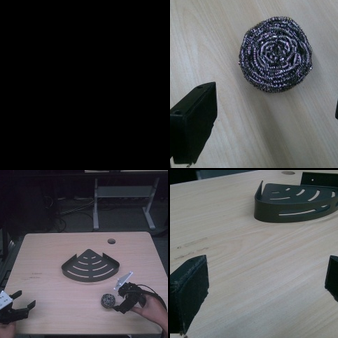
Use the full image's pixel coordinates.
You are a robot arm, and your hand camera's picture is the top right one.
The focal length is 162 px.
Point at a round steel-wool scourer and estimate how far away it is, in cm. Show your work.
Location: (275, 54)
Edges: (260, 23), (290, 88)
Span in pixels = √((290 − 260)² + (88 − 23)²) = 72 px
Real span ≈ 5.5 cm
Depth = focal length × real span / span in pixels = 162 × 5.5 / 72 = 12.4 cm
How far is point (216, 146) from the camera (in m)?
0.15
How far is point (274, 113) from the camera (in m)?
0.15
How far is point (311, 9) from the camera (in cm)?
16.2
